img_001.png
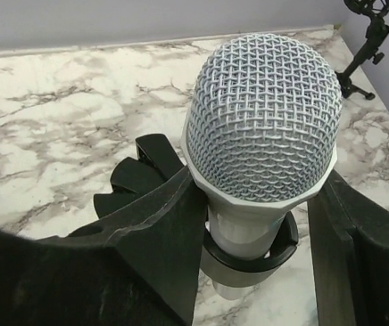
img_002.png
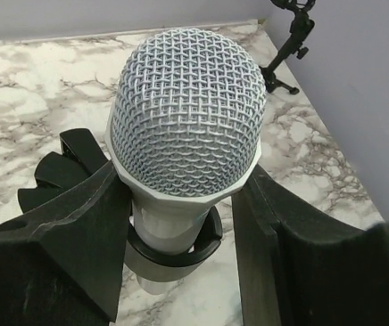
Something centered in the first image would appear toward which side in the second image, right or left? Left
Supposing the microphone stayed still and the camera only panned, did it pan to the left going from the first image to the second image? No
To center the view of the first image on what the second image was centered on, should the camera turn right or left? Right
